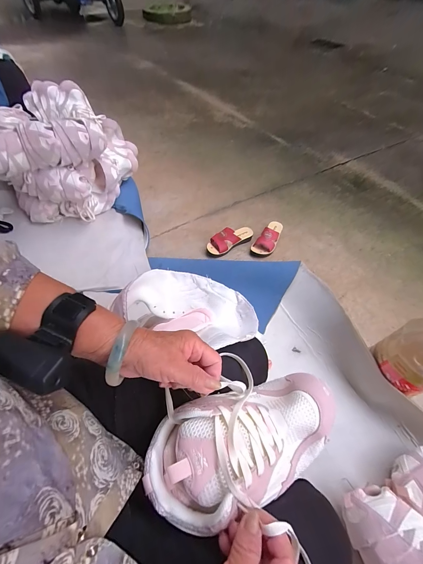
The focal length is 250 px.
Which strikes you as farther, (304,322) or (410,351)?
(304,322)

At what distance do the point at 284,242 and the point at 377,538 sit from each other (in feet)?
2.971

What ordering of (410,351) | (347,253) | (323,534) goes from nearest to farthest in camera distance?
(323,534) → (410,351) → (347,253)

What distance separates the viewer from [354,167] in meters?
1.512

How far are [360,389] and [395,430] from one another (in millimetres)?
121

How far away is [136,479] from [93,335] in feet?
0.551

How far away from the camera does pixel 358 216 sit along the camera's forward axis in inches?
49.14

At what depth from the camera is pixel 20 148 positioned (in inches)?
32.94

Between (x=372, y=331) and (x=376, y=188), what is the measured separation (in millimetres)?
936

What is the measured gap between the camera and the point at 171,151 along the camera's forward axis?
1.538 m

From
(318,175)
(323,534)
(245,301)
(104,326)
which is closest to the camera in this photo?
(104,326)

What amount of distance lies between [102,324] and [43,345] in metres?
0.051

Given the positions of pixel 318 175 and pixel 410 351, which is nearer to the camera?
pixel 410 351

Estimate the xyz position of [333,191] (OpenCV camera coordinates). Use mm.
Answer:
(661, -490, 1354)

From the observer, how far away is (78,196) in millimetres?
956

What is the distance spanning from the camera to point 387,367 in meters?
0.621

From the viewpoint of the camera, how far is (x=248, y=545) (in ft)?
0.681

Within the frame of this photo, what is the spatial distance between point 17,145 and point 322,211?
1.270 m

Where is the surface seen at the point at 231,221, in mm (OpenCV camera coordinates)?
(93, -279, 1166)

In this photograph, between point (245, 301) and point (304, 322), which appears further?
point (304, 322)

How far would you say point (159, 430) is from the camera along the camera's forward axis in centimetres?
29.3

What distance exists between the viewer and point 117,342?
23.8cm

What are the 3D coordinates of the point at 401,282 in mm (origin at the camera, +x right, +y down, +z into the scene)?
(758, 2, 998)
